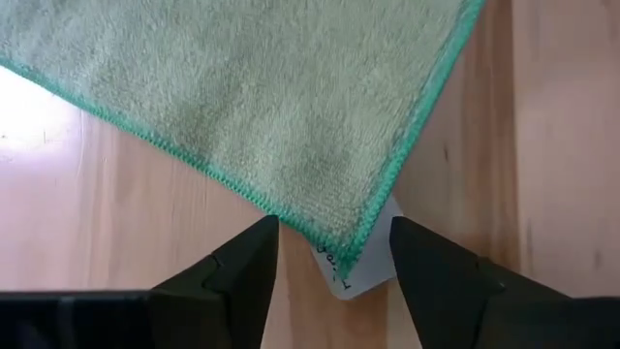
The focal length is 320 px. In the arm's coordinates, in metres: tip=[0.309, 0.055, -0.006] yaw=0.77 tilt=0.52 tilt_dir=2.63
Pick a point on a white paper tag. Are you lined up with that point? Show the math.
White paper tag: pixel (373, 270)
Where the gripper would land: (342, 232)
Error right in the image ≈ 0.010 m
Error up in the image ≈ -0.014 m
Image right, in the arm's axes = (cos(yaw), sin(yaw)) = (cos(0.77), sin(0.77)) = (0.718, 0.696)
Image up, in the arm's axes = (-sin(yaw), cos(yaw)) = (-0.696, 0.718)
Move = error right · image right + error up · image up = 0.010 · (0.718, 0.696) + (-0.014) · (-0.696, 0.718) = (0.017, -0.003) m
New position = tip + move = (0.309, 0.055) + (0.017, -0.003) = (0.326, 0.052) m
Length of the move = √(0.017² + (-0.003)²) = 0.017 m
Lined up (within 0.02 m)? 0.017 < 0.02, so yes
